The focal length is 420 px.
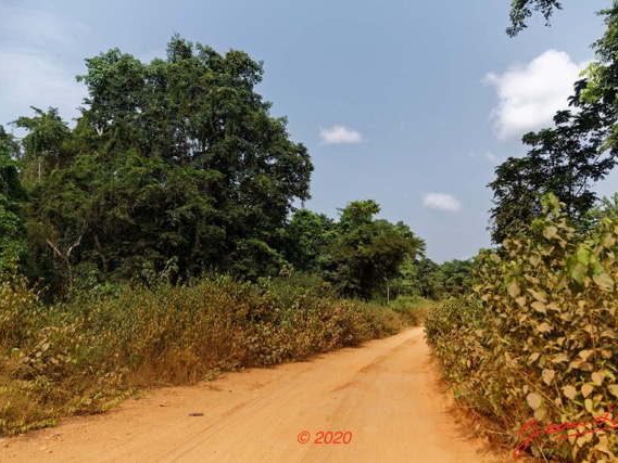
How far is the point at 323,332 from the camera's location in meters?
12.2

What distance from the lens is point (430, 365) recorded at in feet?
30.6

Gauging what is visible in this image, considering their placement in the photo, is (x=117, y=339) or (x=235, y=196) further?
(x=235, y=196)

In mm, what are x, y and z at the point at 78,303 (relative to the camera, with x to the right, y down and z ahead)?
(-4111, 1283, 7690)

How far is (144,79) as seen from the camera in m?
22.1

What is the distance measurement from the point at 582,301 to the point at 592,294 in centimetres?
10

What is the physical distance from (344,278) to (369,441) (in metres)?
20.2

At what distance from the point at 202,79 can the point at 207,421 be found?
18.4 metres

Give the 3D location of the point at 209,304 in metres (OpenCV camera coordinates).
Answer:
(-1.97, 1.44, 8.42)

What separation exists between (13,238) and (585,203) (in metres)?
17.3

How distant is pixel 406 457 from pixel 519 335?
146 cm

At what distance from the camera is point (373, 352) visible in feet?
43.1

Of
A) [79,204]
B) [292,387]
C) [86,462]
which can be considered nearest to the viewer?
[86,462]

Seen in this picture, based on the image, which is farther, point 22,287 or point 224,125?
point 224,125

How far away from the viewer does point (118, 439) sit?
4.21m

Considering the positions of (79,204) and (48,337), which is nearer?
(48,337)

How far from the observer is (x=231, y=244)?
1945 centimetres

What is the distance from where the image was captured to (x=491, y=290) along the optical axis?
14.0ft

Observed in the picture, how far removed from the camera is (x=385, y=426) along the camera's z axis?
4606 millimetres

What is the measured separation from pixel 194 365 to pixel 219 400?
134 centimetres

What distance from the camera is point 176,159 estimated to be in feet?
67.8

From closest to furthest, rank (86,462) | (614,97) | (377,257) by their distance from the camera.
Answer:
(86,462)
(614,97)
(377,257)

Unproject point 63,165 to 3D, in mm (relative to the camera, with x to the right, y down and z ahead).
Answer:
(-12398, -3351, 21782)
